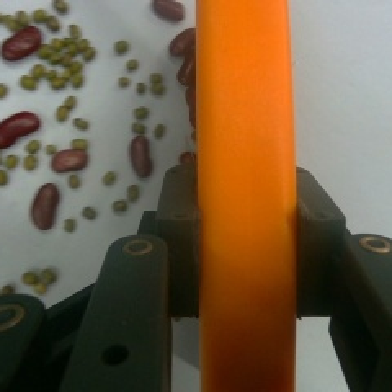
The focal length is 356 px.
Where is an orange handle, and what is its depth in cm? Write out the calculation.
Location: (247, 123)
Opposite edges: (199, 197), (297, 194)
Apparent span = √((297 - 199)² + (197 - 194)²) = 98 px
Real span ≈ 1.9 cm
Distance = focal length · real span / apparent span = 356 · 1.9 / 98 = 6.9 cm
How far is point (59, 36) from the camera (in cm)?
13.2
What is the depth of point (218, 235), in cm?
6.7
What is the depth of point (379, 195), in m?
0.175
